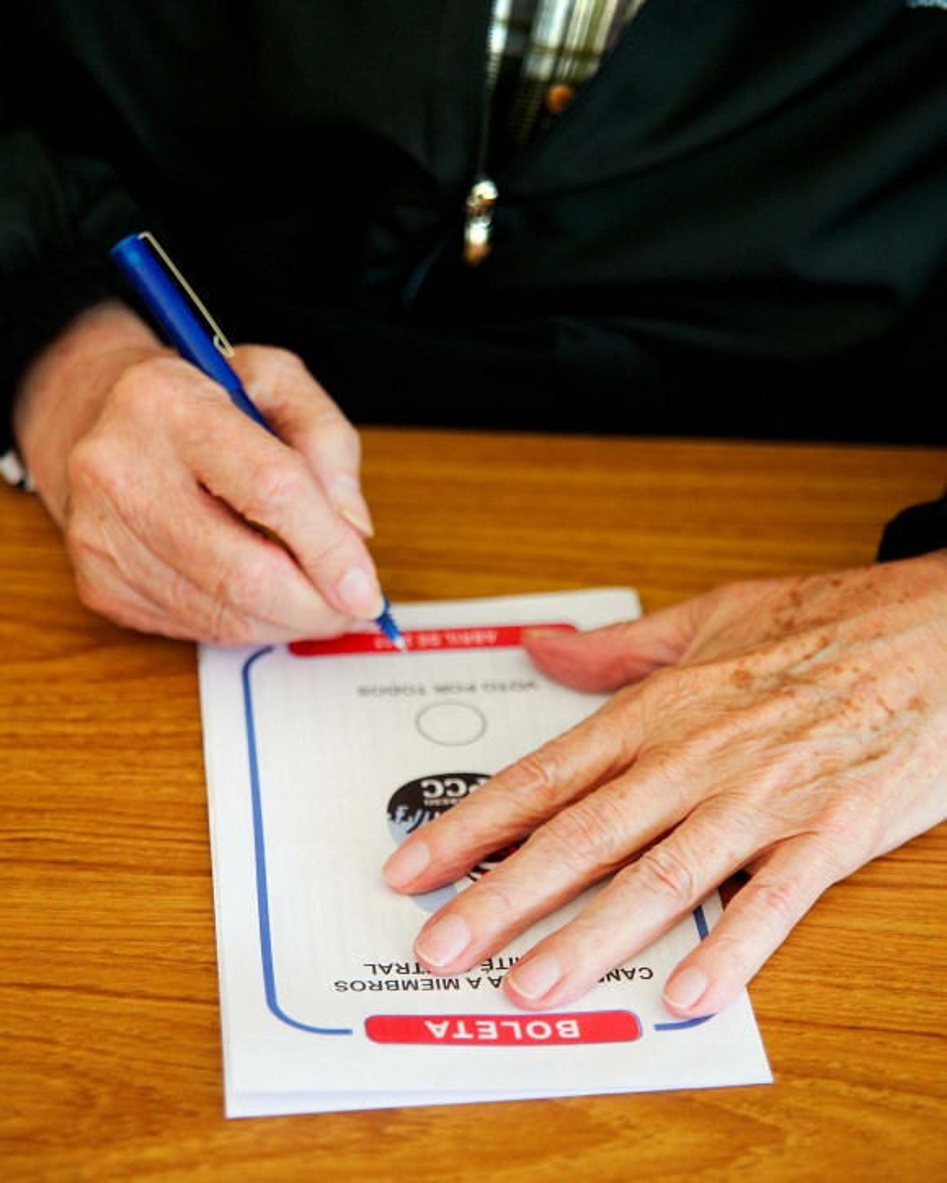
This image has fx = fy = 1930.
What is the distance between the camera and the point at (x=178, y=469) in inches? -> Estimated at 19.5 inches.
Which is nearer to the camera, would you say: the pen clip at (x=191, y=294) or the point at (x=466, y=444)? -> The pen clip at (x=191, y=294), I think.
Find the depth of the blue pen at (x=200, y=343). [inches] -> The depth is 19.9 inches.
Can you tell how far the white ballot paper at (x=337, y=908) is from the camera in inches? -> About 17.5 inches from the camera.
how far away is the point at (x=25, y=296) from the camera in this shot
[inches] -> I'd say 21.9 inches.
